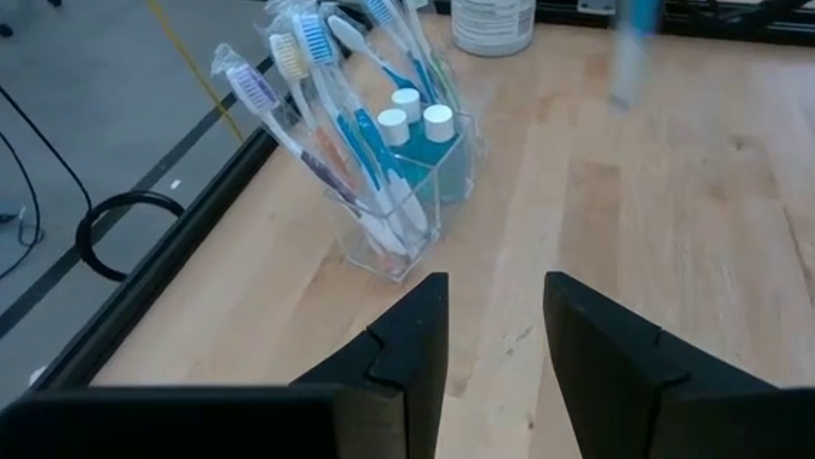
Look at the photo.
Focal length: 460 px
How far is it, along the gripper's heading, from the fingertips to the white cap @ <439, 114>?

26.1 centimetres

In the wrist image, what vertical offset does the white cap @ <439, 114> have from the end effector's pointing axis?

up: 0.1 centimetres

After going 10 centimetres forward, am I still short of the small blue bottle @ <442, 150>?

yes

Looking at the gripper, is the small blue bottle @ <442, 150> off to its left or its right?

left

How far left/right must the TCP travel to sit in line with the white cap @ <439, 114>?

left: 2.0 centimetres

